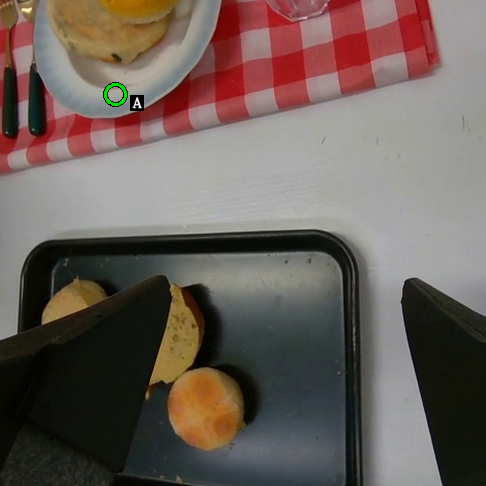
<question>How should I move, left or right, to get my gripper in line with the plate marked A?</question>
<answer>Left.</answer>
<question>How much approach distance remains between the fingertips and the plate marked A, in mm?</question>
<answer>Approximately 262 mm.</answer>
